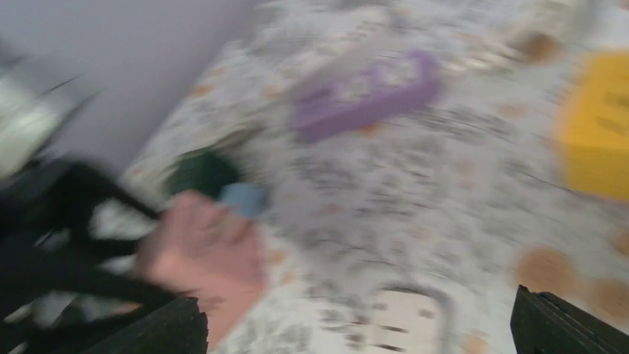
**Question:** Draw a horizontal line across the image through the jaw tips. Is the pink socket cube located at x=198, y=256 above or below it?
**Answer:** Above.

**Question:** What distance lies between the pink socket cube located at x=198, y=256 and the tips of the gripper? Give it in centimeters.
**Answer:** 12.7 cm.

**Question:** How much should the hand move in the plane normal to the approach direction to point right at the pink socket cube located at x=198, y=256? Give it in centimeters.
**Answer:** 8.7 cm left, 4.4 cm down.

